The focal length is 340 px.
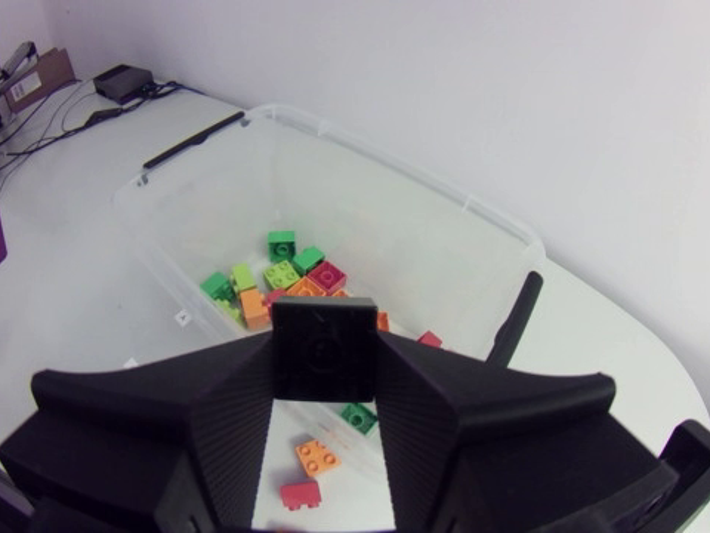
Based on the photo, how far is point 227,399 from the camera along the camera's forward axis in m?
0.055

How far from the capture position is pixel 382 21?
36.8cm

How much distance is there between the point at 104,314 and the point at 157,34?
2.531 feet

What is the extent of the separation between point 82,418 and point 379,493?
11.60 inches

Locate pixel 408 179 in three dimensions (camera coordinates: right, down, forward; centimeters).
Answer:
(4.3, -6.7, 25.4)

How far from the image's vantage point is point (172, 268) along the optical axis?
172mm

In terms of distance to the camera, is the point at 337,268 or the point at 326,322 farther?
the point at 337,268

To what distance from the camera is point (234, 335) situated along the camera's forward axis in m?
0.156

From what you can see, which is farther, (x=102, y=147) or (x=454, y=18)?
(x=102, y=147)

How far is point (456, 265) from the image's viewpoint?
269 millimetres

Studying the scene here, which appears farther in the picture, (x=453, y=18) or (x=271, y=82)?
(x=271, y=82)

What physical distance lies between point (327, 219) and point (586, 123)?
0.335 m

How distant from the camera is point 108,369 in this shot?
11.34 inches

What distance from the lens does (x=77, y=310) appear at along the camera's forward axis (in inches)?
12.69

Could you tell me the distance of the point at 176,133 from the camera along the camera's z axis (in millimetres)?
561

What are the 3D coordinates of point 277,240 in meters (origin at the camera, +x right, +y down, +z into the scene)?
(-0.088, -0.029, 0.374)

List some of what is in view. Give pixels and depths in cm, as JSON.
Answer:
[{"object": "black brick", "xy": [324, 344], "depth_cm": 9.6}]

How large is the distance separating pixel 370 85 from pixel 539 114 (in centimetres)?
25.0
